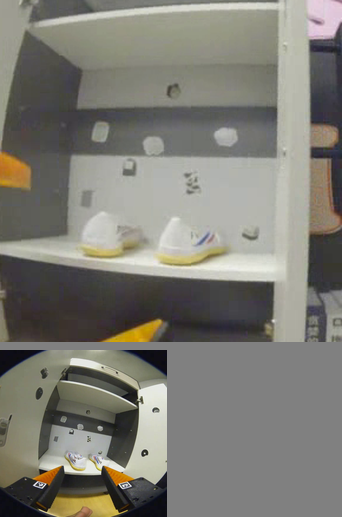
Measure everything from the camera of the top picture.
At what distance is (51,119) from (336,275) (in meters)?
0.828

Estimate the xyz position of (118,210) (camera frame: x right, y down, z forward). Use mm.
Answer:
(-124, 102, 867)

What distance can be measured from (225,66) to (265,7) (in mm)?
261

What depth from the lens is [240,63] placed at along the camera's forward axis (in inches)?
32.99

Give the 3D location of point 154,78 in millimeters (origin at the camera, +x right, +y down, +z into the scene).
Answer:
(-44, -243, 863)

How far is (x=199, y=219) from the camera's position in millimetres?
838

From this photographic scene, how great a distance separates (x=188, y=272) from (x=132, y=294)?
14.97 inches

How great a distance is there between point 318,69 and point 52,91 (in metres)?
0.700

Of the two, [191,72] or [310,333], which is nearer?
[310,333]

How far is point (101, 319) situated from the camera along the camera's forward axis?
0.828 m

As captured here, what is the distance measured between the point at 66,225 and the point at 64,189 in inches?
3.95

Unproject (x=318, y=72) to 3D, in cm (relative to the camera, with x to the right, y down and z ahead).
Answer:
(39.5, -31.1, 94.5)

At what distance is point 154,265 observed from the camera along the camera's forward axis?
53.6 cm

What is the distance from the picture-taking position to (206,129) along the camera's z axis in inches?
33.01

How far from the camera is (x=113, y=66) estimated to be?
898 millimetres

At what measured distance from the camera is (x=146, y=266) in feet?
1.757

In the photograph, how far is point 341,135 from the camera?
88.9 centimetres

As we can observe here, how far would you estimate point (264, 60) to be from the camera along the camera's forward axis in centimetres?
82.2

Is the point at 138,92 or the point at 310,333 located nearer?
the point at 310,333

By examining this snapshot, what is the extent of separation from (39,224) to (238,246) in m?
0.458

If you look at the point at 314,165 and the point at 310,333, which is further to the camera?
the point at 314,165
